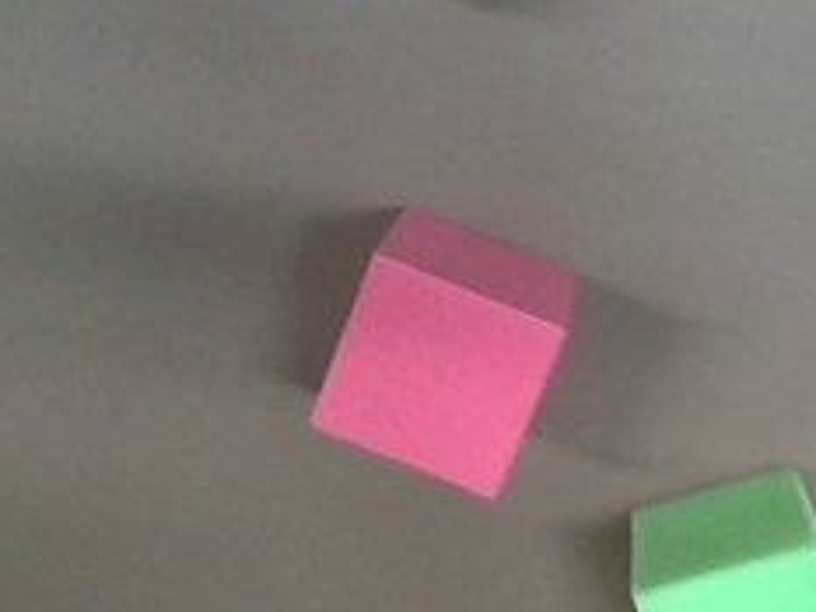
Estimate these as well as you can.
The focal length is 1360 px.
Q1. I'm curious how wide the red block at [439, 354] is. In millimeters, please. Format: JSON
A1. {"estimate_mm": 62}

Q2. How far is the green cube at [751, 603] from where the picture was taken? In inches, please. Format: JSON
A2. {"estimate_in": 16.1}

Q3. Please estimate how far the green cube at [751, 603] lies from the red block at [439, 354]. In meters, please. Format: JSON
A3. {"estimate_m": 0.121}

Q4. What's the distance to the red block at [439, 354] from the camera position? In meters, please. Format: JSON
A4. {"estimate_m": 0.400}

